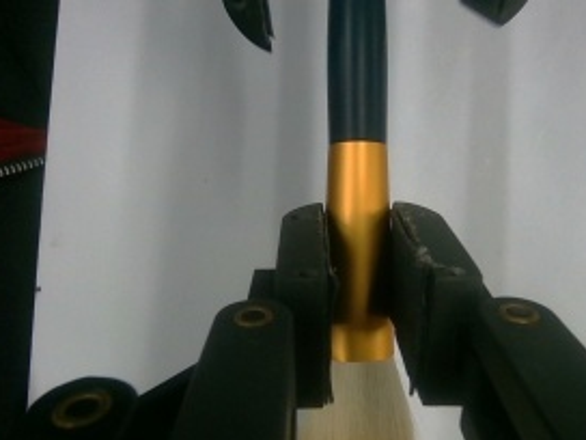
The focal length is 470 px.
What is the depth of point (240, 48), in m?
0.193
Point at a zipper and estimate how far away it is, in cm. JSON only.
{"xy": [11, 167], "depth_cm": 20.2}
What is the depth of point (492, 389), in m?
0.068
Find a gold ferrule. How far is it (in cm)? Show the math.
Location: (358, 158)
Opposite edges: (355, 141), (362, 361)
Span in the image = √((362 − 355)² + (361 − 141)²) = 220 px
Physical span ≈ 4.1 cm
Depth = focal length × physical span ÷ span in the image = 470 × 4.1 ÷ 220 = 8.8 cm
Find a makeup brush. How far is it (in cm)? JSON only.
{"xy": [358, 432], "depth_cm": 9.0}
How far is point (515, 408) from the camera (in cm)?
5.9
